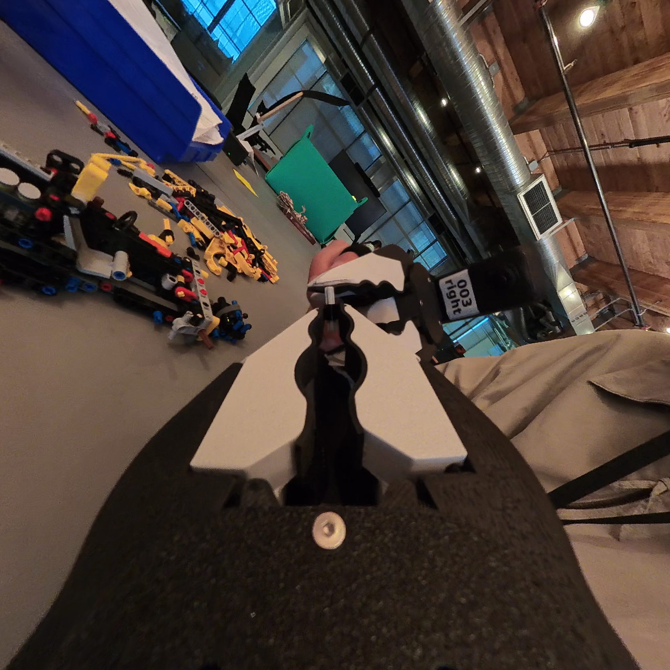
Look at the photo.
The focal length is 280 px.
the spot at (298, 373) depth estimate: 9 centimeters
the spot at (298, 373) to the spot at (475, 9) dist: 405 centimeters
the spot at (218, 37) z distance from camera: 479 centimeters
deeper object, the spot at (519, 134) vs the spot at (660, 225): the spot at (519, 134)
